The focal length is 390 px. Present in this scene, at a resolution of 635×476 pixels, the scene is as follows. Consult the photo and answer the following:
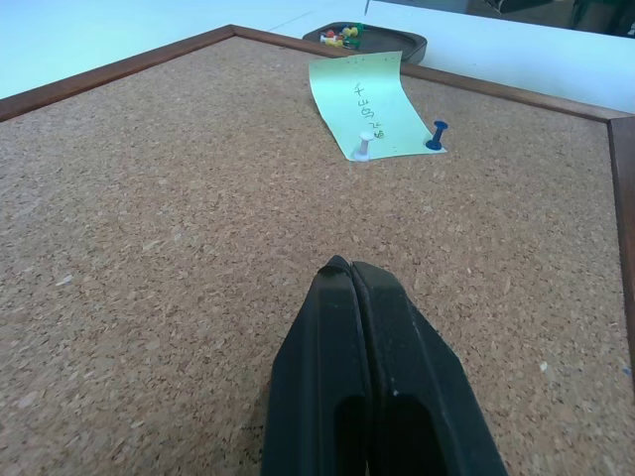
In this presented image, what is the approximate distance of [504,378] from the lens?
9.8 centimetres

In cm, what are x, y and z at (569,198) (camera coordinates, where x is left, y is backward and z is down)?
(-10.5, -16.1, -1.7)

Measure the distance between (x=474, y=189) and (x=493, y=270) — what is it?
0.047 metres

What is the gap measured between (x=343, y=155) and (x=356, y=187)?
0.085 feet

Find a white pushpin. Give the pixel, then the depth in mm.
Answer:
[364,149], 173 mm

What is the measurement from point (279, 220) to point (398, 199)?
0.048 meters

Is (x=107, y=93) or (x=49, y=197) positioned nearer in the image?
(x=49, y=197)

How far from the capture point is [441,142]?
0.624 ft

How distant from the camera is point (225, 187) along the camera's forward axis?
15.1cm

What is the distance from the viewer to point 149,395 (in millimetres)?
89

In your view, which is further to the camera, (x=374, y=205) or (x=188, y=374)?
(x=374, y=205)

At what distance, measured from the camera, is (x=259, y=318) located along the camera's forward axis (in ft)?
0.350

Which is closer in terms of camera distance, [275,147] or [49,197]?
[49,197]

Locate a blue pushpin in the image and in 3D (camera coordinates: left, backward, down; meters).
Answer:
[437,136], at (-0.056, -0.182, -0.049)

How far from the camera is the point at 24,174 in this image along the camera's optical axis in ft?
0.492

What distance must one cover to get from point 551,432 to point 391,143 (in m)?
0.133

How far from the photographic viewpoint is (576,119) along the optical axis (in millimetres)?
222

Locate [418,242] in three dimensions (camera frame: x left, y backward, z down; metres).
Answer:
(-0.035, -0.134, 0.001)

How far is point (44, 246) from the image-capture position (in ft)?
0.400
